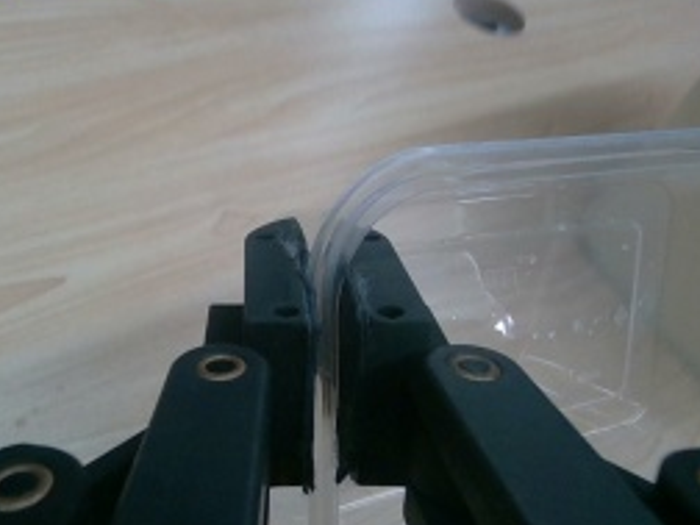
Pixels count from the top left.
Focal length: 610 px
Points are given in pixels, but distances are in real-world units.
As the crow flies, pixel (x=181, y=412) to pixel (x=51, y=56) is 278 millimeters.
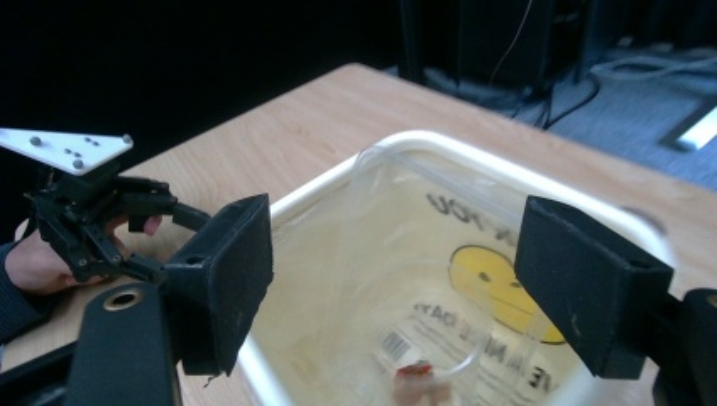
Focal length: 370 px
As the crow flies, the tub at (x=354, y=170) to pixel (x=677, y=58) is 1988 millimeters.
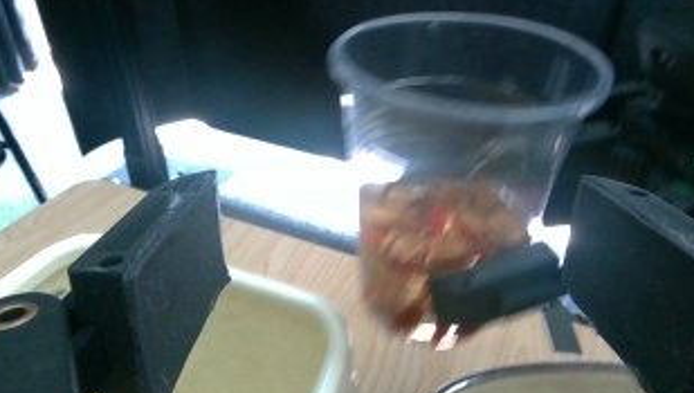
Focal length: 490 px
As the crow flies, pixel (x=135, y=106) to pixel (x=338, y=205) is 642 millimeters.
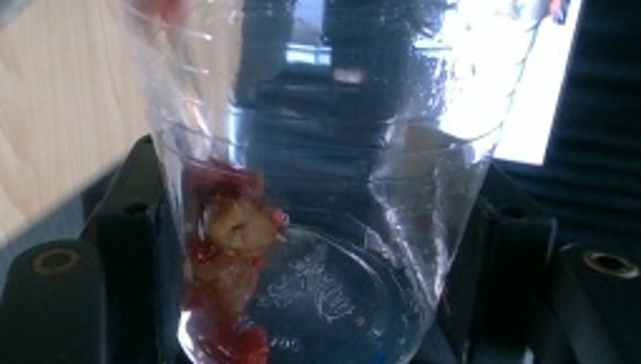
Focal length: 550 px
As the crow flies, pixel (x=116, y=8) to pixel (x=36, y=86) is 92 millimeters.
